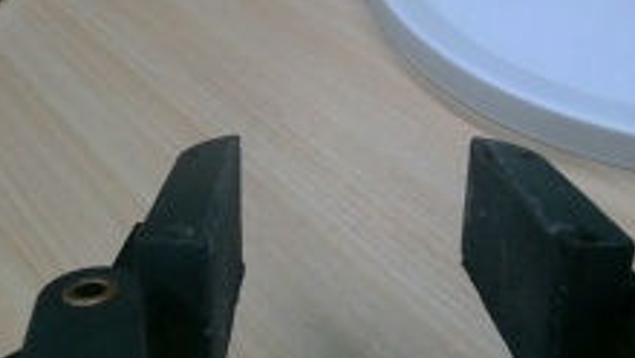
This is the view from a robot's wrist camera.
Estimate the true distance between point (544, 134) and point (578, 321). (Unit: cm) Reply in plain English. The distance of point (544, 134) from point (578, 321) is about 10.3 cm.
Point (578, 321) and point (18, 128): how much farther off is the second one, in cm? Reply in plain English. The depth offset of point (18, 128) relative to point (578, 321) is 12.4 cm.
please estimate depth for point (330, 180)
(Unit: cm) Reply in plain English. Point (330, 180) appears at a camera distance of 17.2 cm.
